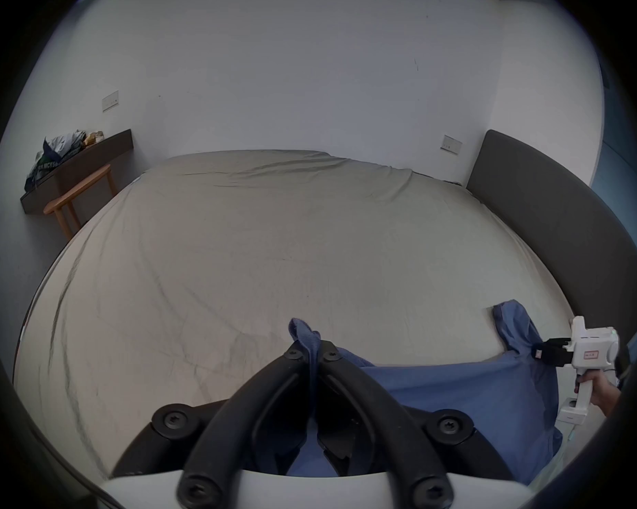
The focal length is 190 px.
What's the spatial distance between the spot at (306,144) and the spot at (406,338), in centimeters?

Roughly 100.1 cm

What's the spatial distance between the spot at (475,167) and the spot at (428,252), in centimeters?

Roughly 116.9 cm

What's the spatial distance between the spot at (318,232) and the spot at (222,324), in centimeters?

Roughly 28.4 cm

